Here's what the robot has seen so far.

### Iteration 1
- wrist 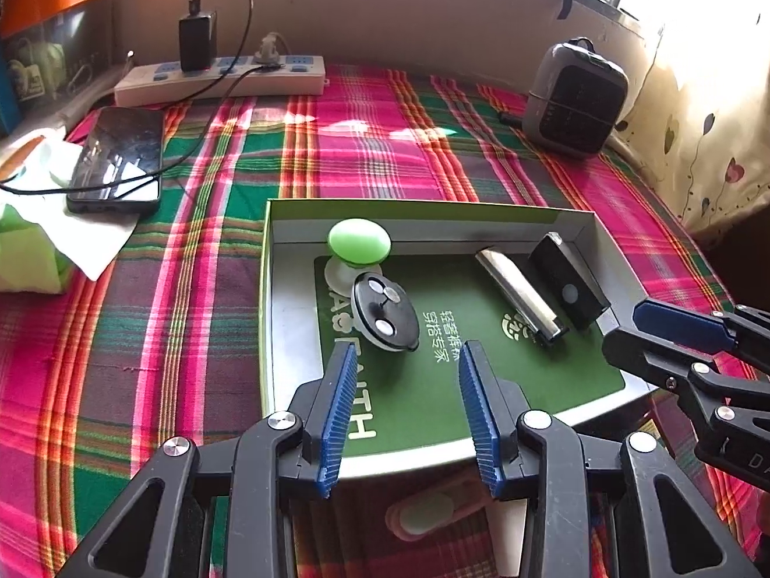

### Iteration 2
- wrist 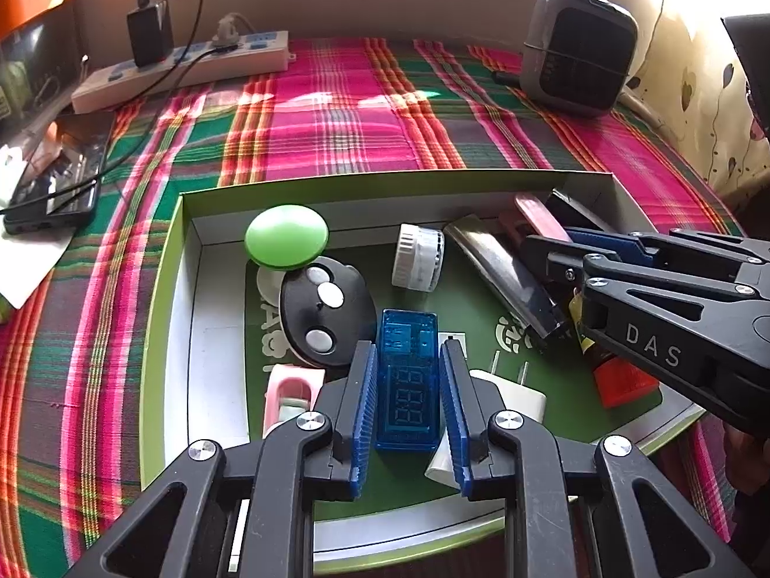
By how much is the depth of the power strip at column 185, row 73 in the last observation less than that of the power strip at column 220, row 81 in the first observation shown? 6.6 centimeters
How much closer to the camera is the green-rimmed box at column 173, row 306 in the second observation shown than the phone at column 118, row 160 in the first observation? 8.6 centimeters
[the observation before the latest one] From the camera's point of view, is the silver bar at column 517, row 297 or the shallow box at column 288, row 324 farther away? the silver bar
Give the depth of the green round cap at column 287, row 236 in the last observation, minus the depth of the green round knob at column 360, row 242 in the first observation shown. -5.3 centimeters
